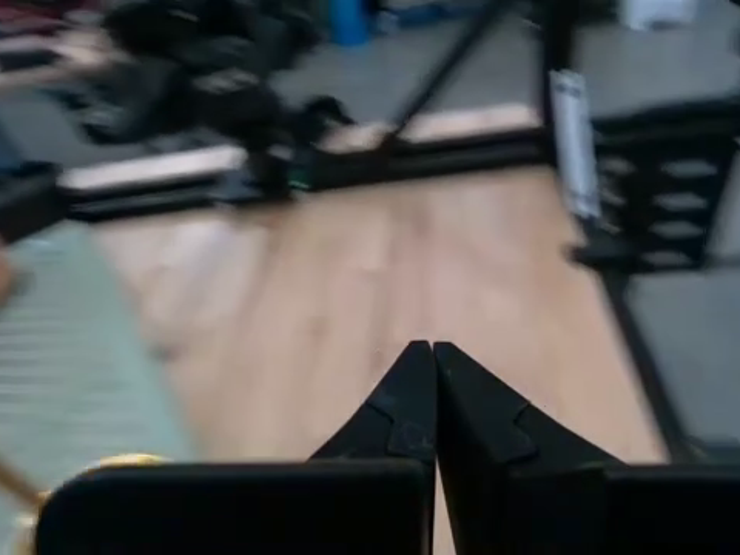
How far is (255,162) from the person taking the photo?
0.641 metres

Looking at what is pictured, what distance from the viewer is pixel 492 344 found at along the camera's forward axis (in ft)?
1.350

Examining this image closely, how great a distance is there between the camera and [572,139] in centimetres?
53.0

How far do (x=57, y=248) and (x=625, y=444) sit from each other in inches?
16.23

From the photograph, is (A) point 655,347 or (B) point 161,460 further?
(A) point 655,347

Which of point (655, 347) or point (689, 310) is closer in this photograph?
point (655, 347)

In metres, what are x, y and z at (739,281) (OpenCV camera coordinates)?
(1.156, 0.012, 1.507)

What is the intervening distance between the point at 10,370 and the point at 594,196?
0.517 meters

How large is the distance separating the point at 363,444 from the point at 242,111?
1.423 ft

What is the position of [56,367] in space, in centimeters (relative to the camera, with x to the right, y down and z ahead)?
(-16.1, 4.6, 25.9)

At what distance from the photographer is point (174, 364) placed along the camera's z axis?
46.5 cm

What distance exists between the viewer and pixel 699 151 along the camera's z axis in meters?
0.576

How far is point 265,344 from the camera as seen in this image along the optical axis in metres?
0.462

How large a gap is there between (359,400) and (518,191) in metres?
0.322

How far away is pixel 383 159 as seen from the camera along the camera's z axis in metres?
0.629

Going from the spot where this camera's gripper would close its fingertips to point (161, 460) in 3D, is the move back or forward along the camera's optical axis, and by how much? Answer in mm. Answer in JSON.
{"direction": "forward", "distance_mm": 92}

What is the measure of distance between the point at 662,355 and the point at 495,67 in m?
3.213

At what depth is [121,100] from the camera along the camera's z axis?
16.41 inches

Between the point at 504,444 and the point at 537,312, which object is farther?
the point at 537,312

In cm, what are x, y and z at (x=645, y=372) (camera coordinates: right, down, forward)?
(20.6, 7.1, 36.3)

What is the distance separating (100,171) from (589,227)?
72.3cm

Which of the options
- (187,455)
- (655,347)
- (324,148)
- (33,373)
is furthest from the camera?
(324,148)

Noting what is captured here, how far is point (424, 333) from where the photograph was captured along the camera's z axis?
43.5cm

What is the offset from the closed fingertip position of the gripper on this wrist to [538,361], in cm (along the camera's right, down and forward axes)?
(12.0, 4.6, 28.0)

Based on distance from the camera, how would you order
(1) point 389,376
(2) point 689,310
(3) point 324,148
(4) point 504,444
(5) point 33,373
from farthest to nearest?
(2) point 689,310, (3) point 324,148, (5) point 33,373, (1) point 389,376, (4) point 504,444

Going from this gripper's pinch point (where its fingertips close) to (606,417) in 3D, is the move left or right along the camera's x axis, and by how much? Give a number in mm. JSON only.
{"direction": "right", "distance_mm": 153}

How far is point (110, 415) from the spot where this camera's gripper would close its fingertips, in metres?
0.180
